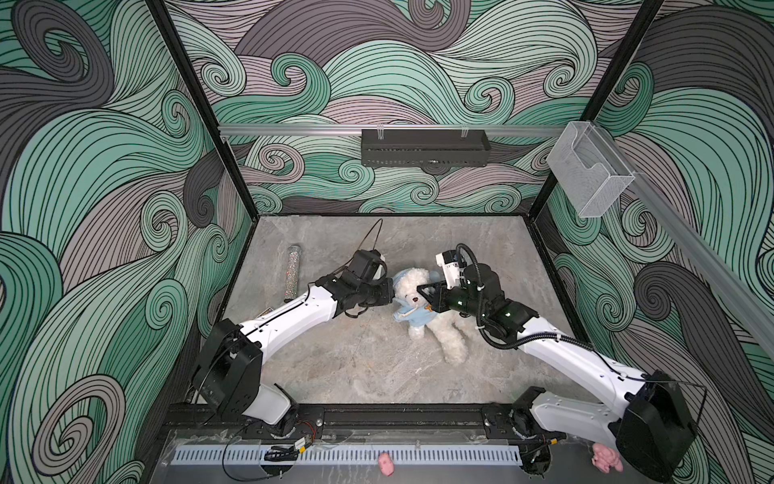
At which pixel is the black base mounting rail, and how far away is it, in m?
(363, 421), 0.761 m
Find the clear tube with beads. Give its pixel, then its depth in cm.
(293, 251), 105.5 cm
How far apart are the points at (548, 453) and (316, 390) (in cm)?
60.1
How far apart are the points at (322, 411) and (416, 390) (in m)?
0.256
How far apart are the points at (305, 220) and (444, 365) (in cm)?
76.6
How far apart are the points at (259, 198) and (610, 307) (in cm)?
128.3
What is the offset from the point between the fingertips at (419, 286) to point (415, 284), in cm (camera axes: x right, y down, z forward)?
-1.3, -0.7, -1.3
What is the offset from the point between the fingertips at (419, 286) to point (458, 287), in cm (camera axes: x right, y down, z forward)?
8.1, -1.3, -9.1
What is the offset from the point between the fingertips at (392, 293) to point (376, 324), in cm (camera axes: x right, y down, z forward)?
-4.6, 11.3, 8.6
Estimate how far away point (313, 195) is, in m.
1.248
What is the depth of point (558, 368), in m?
0.508
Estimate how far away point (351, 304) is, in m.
0.628
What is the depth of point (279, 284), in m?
1.019
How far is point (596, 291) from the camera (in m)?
0.922
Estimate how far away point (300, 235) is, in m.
1.169
